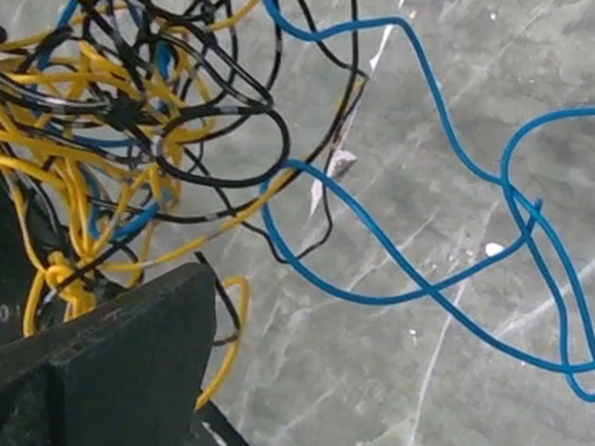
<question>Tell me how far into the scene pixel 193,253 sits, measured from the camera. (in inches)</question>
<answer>About 14.2 inches from the camera.</answer>
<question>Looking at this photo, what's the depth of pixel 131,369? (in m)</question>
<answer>0.118 metres or so.</answer>
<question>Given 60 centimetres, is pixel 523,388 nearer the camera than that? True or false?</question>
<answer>True.</answer>
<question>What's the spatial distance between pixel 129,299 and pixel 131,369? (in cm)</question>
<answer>Just about 1.5 centimetres.</answer>
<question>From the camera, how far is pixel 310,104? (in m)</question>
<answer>0.310 metres.</answer>
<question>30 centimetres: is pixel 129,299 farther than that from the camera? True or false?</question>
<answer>False.</answer>
